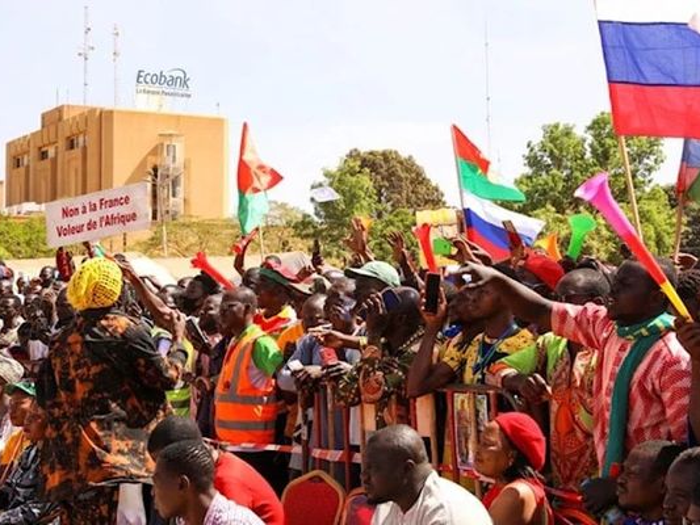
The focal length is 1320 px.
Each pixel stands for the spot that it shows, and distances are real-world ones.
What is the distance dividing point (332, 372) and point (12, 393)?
91.1 inches

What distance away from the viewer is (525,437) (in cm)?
556

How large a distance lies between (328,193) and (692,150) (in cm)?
623

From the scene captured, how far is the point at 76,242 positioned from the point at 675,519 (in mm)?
7896

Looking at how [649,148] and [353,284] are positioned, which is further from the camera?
[649,148]

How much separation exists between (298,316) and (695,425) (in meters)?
4.75

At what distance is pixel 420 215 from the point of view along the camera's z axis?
572 inches

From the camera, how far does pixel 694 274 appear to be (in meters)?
5.91

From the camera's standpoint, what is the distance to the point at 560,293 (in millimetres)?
6767

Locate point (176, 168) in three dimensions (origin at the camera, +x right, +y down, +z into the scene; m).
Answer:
(-10.04, -5.44, 76.80)

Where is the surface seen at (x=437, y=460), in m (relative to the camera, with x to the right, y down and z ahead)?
(0.44, 0.99, 6.65)

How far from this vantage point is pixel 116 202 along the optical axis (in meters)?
11.3

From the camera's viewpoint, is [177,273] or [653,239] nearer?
[653,239]

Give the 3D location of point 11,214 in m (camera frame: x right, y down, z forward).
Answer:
(-17.06, -2.41, 66.87)

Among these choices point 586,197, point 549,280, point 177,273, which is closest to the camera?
point 586,197

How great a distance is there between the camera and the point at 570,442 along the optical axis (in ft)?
19.7

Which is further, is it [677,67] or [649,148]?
[649,148]

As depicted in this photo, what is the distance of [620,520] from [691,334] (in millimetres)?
983

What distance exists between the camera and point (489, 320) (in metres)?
6.59

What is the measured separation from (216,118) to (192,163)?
3.43 m

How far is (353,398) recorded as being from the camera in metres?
7.16

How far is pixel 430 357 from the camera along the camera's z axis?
21.7 ft

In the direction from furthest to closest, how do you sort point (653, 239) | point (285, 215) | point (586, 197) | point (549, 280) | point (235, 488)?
point (285, 215), point (653, 239), point (549, 280), point (235, 488), point (586, 197)
